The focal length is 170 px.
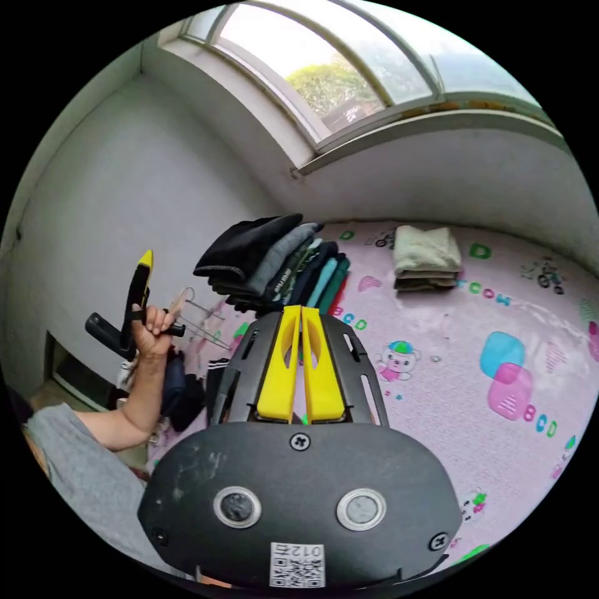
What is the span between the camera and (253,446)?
0.136 feet

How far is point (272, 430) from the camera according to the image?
4.6cm

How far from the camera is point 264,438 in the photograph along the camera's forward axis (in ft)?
0.14

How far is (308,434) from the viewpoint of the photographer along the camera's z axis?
0.150ft

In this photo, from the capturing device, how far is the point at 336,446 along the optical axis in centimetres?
4.2
